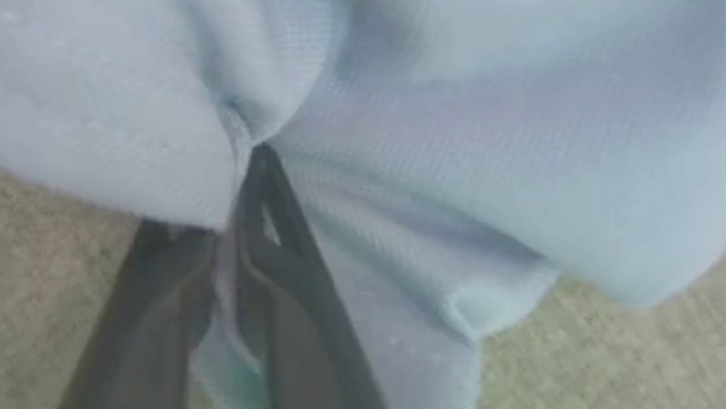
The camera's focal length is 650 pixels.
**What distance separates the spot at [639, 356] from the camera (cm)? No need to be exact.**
~12 cm

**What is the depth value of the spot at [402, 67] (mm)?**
~85 mm

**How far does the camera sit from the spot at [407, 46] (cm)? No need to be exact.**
~8 cm

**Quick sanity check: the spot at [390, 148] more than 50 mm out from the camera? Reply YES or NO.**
YES

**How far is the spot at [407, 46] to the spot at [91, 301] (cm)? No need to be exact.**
~6 cm

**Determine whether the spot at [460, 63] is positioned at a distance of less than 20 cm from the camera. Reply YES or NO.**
YES

